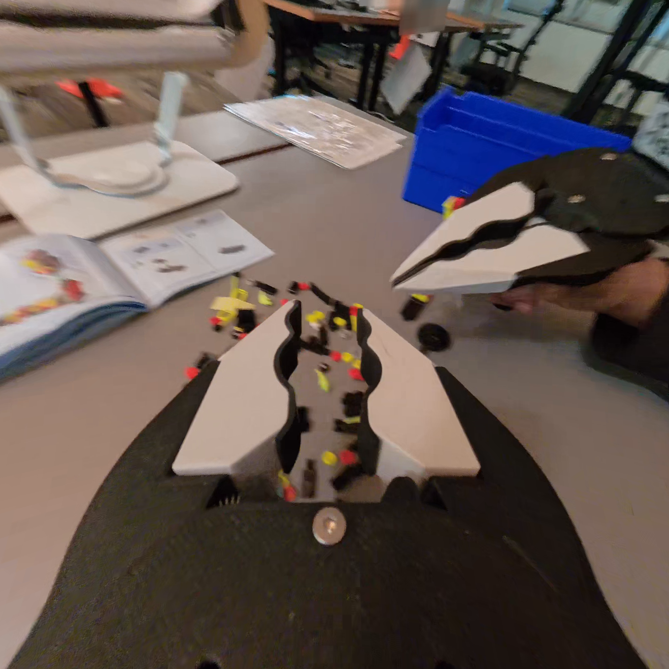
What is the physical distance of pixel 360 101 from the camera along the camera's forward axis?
2.64 m

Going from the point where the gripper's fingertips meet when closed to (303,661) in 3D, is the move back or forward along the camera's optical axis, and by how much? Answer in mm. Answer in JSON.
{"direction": "back", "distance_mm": 116}

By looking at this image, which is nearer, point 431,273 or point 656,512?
point 431,273

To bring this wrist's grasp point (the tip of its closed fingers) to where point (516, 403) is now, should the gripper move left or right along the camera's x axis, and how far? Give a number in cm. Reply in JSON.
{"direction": "right", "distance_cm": 15.3}

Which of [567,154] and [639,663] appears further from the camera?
[567,154]

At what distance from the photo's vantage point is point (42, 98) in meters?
2.01

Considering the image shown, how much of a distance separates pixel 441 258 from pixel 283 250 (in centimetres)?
19.1

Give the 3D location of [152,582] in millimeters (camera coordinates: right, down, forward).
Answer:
(-28, 38, 43)

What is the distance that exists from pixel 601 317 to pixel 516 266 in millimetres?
183

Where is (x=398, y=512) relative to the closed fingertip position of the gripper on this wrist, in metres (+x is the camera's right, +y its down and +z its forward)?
(0.012, 0.047, -0.101)

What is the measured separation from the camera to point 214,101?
2.44 meters

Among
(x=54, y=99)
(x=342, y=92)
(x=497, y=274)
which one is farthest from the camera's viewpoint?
(x=342, y=92)

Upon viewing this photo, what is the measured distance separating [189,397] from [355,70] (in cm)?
517.6

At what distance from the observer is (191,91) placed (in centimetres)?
250.9

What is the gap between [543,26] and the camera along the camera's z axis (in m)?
2.29

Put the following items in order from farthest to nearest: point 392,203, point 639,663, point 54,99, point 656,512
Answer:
point 54,99 → point 392,203 → point 656,512 → point 639,663

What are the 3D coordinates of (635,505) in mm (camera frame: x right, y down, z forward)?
(212, 120, 197)

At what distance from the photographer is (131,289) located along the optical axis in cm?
24.3

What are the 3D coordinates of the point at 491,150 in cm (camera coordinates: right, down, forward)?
(18.2, -21.3, 32.5)

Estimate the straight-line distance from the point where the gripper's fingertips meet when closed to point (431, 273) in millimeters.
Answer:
61

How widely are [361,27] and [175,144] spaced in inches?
100.20

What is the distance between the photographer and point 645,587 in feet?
0.55

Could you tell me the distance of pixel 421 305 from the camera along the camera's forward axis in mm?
281

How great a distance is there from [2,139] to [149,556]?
2.71m

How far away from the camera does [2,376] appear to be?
0.19 metres

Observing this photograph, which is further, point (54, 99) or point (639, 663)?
point (54, 99)

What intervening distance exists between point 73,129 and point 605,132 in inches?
106.01
